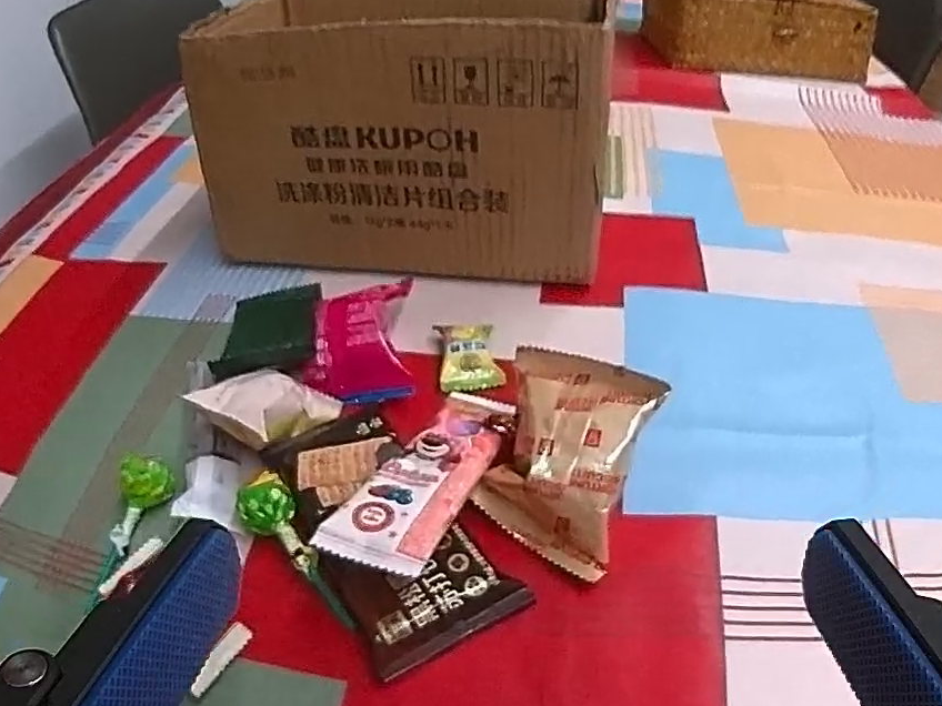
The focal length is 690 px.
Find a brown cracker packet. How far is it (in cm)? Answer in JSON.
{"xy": [582, 409], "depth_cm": 25.9}
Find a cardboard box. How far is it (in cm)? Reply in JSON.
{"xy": [416, 123], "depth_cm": 33.4}
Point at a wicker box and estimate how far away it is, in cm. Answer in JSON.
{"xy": [707, 18], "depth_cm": 65.9}
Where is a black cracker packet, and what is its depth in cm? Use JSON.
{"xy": [410, 619], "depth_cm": 22.2}
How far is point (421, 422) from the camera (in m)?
0.314
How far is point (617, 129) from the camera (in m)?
0.566
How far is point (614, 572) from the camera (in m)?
0.252
